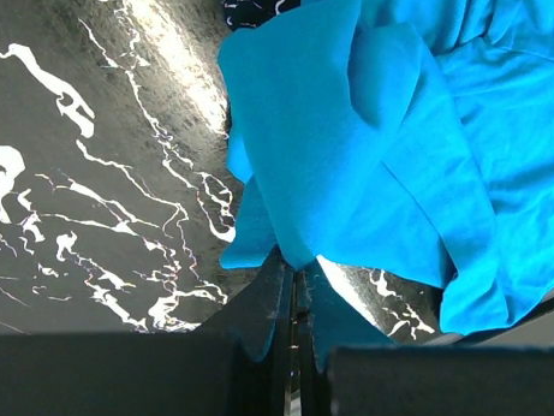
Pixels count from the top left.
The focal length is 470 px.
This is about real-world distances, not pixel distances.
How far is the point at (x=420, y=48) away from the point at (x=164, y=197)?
around 0.159 m

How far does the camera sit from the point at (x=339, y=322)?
around 0.084 m

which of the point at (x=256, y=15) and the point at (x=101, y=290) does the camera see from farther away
the point at (x=101, y=290)

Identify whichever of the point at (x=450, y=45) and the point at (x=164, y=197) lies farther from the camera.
the point at (x=164, y=197)

